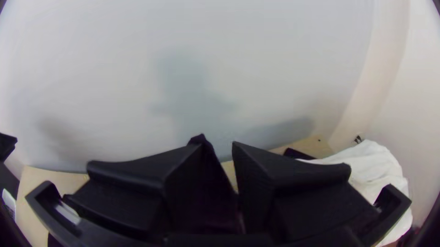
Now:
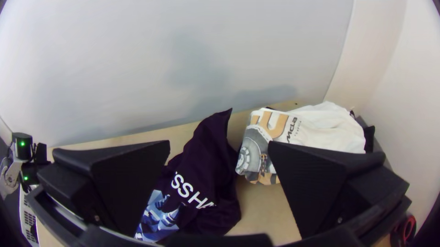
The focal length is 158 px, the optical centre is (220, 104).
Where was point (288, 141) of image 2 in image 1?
hidden
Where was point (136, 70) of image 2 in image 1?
[113, 94]
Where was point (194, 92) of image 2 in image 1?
[192, 128]
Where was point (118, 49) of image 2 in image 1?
[90, 61]
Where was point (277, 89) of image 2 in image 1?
[295, 123]
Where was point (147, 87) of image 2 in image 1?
[128, 118]
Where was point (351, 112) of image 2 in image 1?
[358, 137]
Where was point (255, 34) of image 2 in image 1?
[279, 53]
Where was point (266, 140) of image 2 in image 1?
hidden
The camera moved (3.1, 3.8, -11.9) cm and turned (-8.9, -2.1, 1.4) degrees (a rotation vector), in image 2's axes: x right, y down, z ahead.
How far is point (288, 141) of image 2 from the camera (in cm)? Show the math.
Match in image 1: hidden, so can't triangulate
Depth by eye ≈ 27.1 cm
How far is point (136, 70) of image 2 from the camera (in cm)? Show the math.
Match in image 1: (113, 94)
Lens distortion: too large to triangulate
Depth by eye ≈ 35.2 cm
